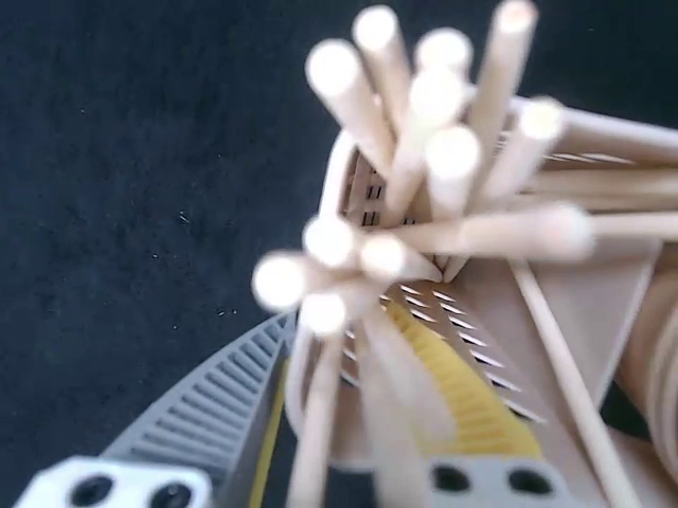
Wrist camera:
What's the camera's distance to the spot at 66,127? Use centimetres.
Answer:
23.6 centimetres
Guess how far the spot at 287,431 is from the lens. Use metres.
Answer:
0.273 metres
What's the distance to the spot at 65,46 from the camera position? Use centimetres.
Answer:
22.7 centimetres
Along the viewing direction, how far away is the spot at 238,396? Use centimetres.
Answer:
9.6 centimetres
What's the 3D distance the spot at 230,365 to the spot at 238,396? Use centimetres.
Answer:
1.0 centimetres
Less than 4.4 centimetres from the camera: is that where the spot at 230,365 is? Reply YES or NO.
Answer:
NO
